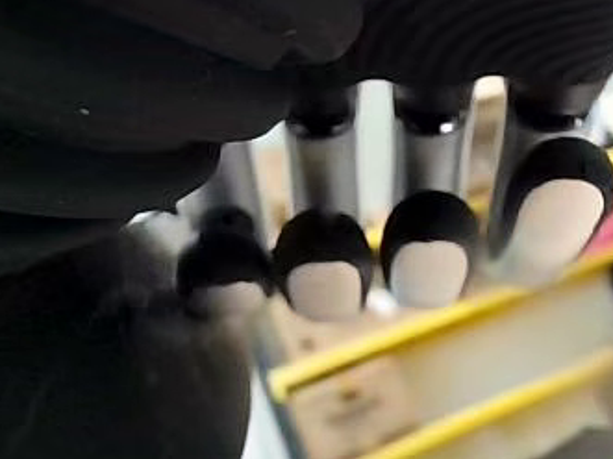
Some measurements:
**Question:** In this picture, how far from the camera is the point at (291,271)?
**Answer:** It's 0.120 m away.

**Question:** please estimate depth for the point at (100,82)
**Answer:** I'd estimate 0.054 m.

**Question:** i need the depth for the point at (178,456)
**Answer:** Depth: 0.110 m.

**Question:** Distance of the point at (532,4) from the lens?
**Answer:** Around 0.073 m.

